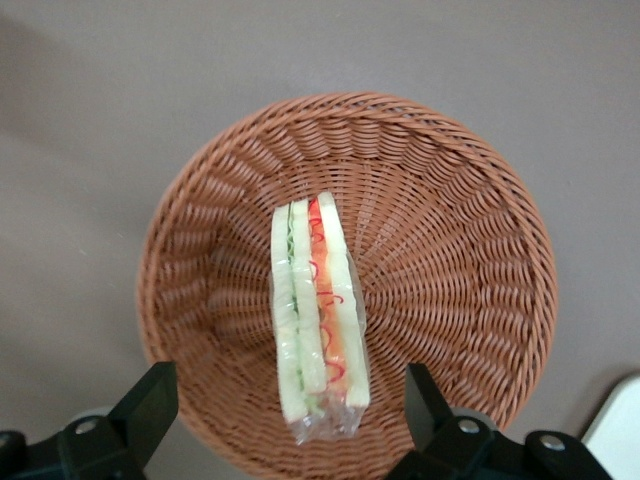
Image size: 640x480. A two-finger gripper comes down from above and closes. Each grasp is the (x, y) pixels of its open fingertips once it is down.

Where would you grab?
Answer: [[255, 321], [374, 295]]

